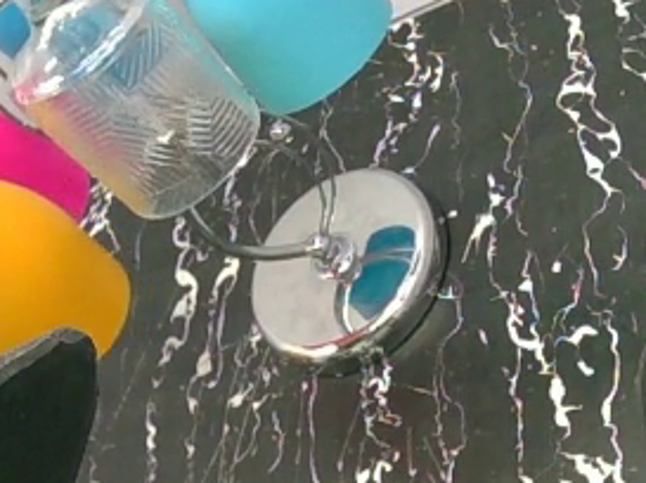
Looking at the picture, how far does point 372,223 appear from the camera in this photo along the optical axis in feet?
1.99

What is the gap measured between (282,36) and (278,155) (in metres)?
0.33

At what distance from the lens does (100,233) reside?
826mm

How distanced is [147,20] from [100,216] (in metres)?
0.52

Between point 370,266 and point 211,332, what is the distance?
150mm

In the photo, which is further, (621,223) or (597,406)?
(621,223)

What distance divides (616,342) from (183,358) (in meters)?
0.33

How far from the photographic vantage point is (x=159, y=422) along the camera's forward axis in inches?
26.36

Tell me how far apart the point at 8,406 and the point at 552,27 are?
57.1 centimetres

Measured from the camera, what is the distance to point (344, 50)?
1.379 ft

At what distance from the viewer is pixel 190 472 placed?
0.63 m

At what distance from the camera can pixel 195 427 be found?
64.6 centimetres

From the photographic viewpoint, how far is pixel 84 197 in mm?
545

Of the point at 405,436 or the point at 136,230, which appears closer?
the point at 405,436

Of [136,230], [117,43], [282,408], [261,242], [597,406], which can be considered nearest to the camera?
[117,43]

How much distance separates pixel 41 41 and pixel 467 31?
401 mm

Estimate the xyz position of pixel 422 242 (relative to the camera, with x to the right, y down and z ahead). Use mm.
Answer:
(63, 1, 581)

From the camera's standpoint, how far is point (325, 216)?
0.59 meters

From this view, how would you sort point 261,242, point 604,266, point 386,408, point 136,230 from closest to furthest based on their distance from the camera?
point 604,266, point 386,408, point 261,242, point 136,230

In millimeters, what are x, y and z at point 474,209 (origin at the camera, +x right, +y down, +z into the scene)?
(98, -20, 592)

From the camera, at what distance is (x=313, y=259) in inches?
24.07

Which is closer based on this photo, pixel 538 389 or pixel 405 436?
pixel 538 389

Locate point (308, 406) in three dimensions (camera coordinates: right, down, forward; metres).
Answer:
(-0.008, 0.104, 0.596)
